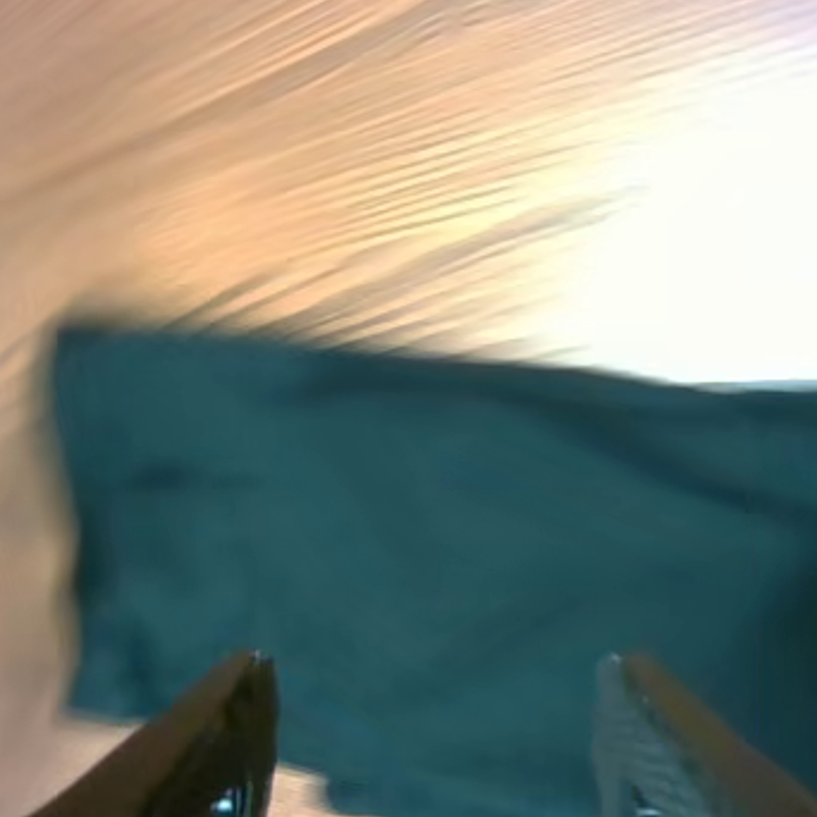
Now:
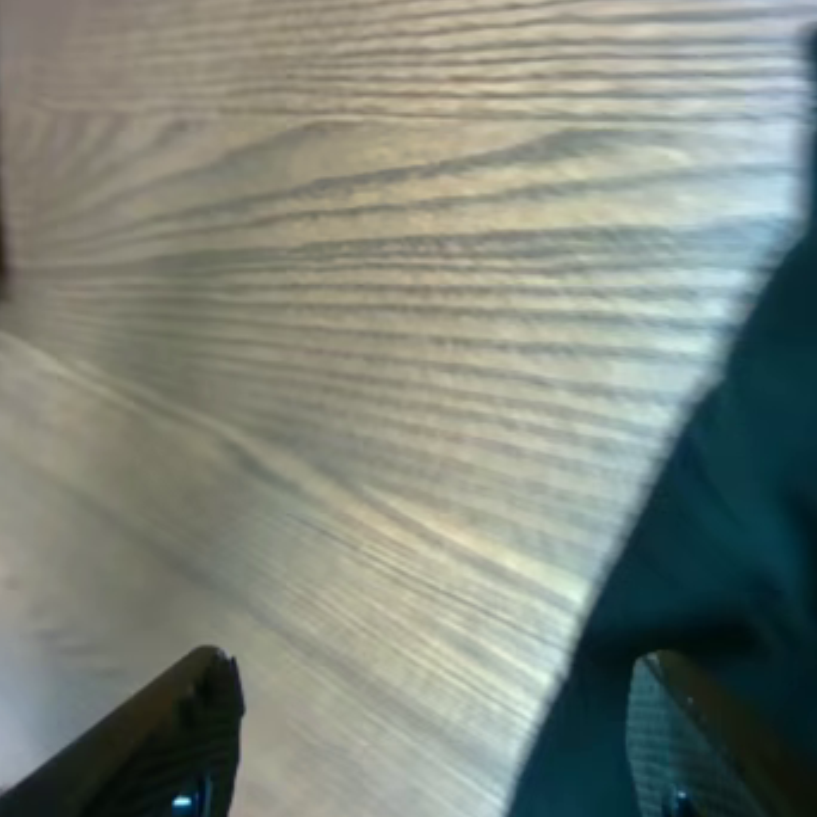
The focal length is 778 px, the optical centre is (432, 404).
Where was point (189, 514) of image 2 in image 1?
[46, 626]
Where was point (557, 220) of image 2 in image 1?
[254, 328]
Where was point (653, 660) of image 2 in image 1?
on the gripper
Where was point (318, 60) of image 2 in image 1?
[112, 279]
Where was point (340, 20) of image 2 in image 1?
[122, 255]
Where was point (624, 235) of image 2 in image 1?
[287, 325]
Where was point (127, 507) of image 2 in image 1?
out of view
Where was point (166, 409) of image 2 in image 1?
[22, 548]
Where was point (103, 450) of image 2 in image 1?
out of view
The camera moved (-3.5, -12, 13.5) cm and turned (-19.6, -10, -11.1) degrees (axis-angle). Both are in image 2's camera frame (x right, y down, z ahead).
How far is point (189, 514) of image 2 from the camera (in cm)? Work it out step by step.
Same point in image 1: (46, 626)
Lens distortion: small
With the camera's turn undone = (46, 626) rotated by (19.6, 10, 11.1) degrees = (202, 291)
Disparity in y = 291 - 514 = -223 px
Pixels from centre = 291 - 404 = -113 px
Depth = (focal length * move down - pixels from centre * move ahead) / disparity = (778 * (-12) - (-113) * 13.5) / (-223) = (-9336 - (-1525.5)) / (-223) = -7810.5 / (-223) = 35.0 cm
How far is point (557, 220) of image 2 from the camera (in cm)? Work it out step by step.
Same point in image 1: (254, 328)
Lens distortion: small
With the camera's turn undone = (254, 328) rotated by (19.6, 10, 11.1) degrees = (429, 21)
Disparity in y = 21 - 220 = -199 px
Pixels from centre = 21 - 404 = -383 px
Depth = (focal length * move down - pixels from centre * move ahead) / disparity = (778 * (-12) - (-383) * 13.5) / (-199) = (-9336 - (-5170.5)) / (-199) = -4165.5 / (-199) = 20.9 cm
